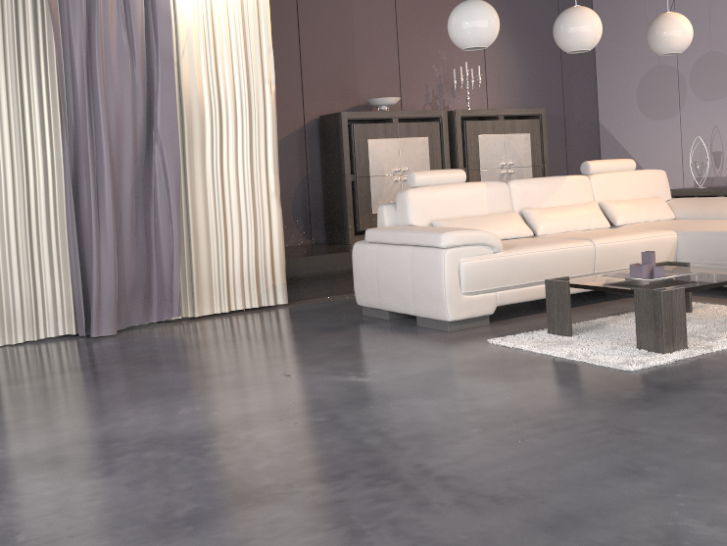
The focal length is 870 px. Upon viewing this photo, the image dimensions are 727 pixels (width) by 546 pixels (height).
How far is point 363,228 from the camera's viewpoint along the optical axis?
7089 mm

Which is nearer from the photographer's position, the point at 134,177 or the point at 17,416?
the point at 17,416

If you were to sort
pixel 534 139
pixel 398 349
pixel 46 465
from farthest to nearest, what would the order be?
pixel 534 139 → pixel 398 349 → pixel 46 465

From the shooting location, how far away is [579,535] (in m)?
2.06

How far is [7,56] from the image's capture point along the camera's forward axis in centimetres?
486

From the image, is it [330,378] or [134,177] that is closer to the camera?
[330,378]

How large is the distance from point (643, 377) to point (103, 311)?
3071mm

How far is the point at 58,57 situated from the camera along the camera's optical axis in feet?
15.9

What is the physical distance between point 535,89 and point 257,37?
12.4ft

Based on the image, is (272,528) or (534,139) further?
(534,139)

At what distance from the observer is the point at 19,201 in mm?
4956

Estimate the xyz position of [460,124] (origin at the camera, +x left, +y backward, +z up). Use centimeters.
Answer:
(-85, -756, 131)

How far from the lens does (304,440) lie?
289 centimetres

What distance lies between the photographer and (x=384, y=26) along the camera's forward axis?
7.55 metres

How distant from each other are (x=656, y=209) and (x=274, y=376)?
3472 mm

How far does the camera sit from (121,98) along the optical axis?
5.06 m

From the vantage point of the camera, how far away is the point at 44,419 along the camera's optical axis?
333cm

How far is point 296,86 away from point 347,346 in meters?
3.37

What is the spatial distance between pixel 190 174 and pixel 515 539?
391 cm

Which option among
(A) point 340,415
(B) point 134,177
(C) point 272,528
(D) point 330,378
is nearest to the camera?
(C) point 272,528

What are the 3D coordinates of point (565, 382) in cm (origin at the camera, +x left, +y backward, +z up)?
(-78, -345, -42)

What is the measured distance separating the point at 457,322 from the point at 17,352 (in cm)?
240

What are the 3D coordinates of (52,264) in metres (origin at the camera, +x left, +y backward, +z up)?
(1.84, -5.08, 0.05)
